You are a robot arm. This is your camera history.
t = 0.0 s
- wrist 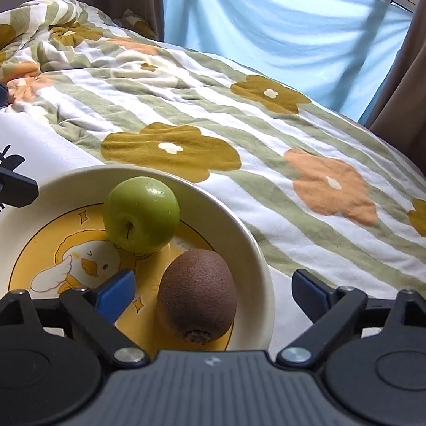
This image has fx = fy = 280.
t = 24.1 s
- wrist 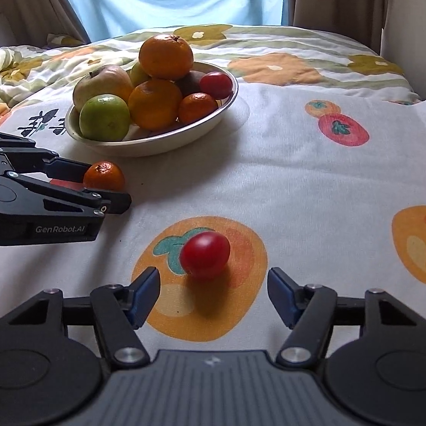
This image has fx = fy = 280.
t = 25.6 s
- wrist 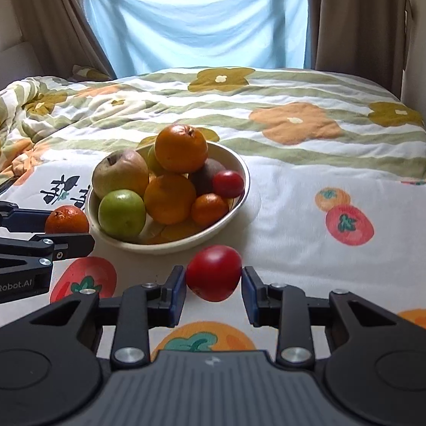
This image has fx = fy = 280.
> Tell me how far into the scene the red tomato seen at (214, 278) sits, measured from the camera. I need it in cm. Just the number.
14.1
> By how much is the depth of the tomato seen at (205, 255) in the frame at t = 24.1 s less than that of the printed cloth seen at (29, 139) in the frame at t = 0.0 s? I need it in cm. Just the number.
10.0
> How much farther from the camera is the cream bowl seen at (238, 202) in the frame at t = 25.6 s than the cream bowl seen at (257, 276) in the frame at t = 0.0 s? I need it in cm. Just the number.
11.1
